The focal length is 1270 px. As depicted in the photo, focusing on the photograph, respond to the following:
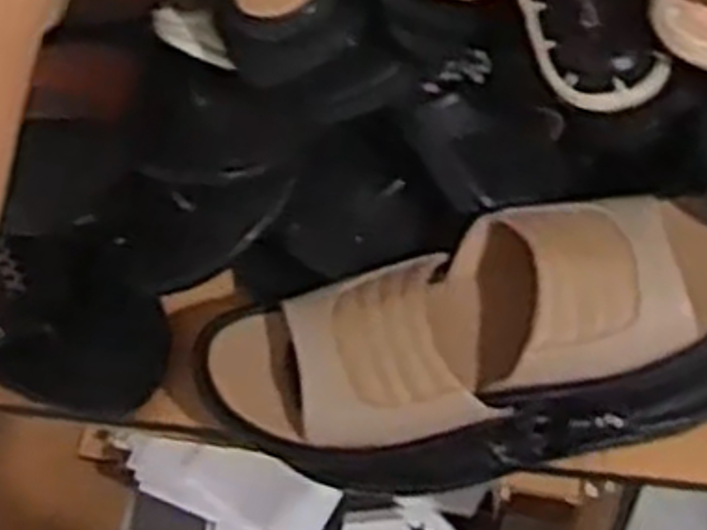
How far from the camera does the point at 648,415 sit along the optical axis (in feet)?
2.36

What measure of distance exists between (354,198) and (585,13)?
0.19m

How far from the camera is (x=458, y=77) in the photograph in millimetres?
730

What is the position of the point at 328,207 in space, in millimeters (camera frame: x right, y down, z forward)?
(-15, -35, 774)

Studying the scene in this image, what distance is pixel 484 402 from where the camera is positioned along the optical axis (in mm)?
680

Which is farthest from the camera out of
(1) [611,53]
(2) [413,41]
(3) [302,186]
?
(3) [302,186]

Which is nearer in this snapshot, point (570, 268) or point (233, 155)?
point (570, 268)

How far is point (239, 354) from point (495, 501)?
0.52m

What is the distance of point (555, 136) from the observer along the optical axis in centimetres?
77.1

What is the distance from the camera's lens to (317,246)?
0.76 m

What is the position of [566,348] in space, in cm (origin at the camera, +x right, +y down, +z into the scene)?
(11.2, 4.4, 66.8)

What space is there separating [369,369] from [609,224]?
152 millimetres

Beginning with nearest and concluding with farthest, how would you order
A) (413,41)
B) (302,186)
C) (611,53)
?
(611,53) < (413,41) < (302,186)

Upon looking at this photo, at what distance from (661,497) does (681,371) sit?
2.763 feet

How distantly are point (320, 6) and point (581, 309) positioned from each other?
211mm

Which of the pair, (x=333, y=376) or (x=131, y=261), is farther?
(x=131, y=261)

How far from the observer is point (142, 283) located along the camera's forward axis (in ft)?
2.57

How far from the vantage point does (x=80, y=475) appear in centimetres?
128.3

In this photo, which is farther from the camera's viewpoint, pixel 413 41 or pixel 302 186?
pixel 302 186

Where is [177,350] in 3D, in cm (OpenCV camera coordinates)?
(-10.6, 5.2, 76.4)

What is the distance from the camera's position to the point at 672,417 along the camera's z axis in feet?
2.39

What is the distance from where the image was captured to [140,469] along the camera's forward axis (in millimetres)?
1211

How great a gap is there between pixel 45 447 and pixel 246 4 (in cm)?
68.4
